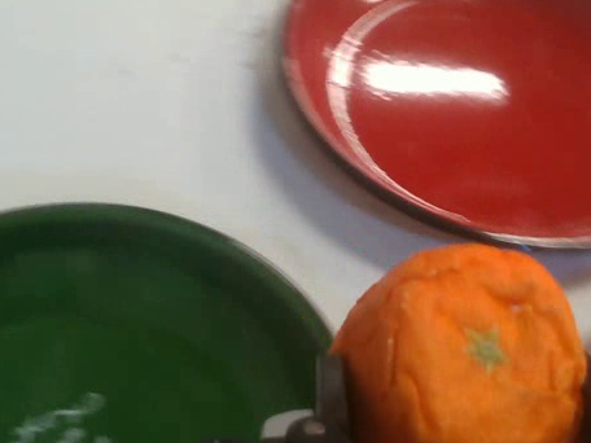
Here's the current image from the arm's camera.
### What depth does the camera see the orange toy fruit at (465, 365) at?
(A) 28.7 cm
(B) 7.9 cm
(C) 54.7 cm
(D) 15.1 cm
D

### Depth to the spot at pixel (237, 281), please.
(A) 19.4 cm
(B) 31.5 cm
B

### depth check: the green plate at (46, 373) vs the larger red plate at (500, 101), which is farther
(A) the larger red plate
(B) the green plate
A

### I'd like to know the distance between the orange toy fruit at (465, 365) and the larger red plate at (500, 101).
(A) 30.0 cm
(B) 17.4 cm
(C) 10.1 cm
A

